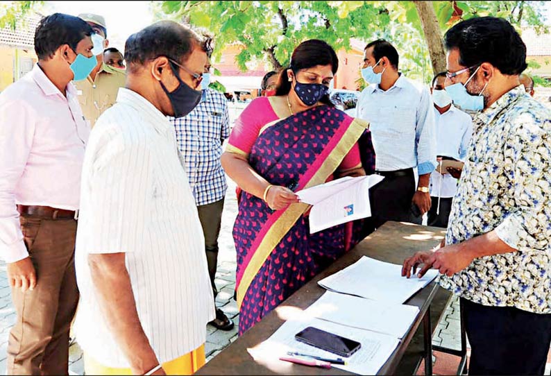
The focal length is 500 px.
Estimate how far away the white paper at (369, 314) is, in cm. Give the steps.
Edges: (310, 305), (412, 323)
True size parallel to the image plane: about 35.6 cm
Size in the image = sqrt((412 - 310)^2 + (323 - 305)^2) = 104 px
Depth = focal length * true size / size in the image = 500 * 35.6 / 104 = 171.2 cm
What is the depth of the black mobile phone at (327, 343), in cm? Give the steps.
Edges: (298, 332), (356, 351)
True size parallel to the image plane: about 17.9 cm
Size in the image = sqrt((356 - 298)^2 + (351 - 332)^2) = 61 px
Depth = focal length * true size / size in the image = 500 * 17.9 / 61 = 146.7 cm
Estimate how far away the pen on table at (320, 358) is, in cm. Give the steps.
Edges: (287, 354), (345, 362)
True size parallel to the image plane: about 16.3 cm
Size in the image = sqrt((345 - 287)^2 + (362 - 354)^2) = 59 px
Depth = focal length * true size / size in the image = 500 * 16.3 / 59 = 138.1 cm
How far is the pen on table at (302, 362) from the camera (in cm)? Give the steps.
Edges: (279, 358), (331, 366)
True size parallel to the image plane: about 14.3 cm
Size in the image = sqrt((331 - 279)^2 + (366 - 358)^2) = 53 px
Depth = focal length * true size / size in the image = 500 * 14.3 / 53 = 134.9 cm
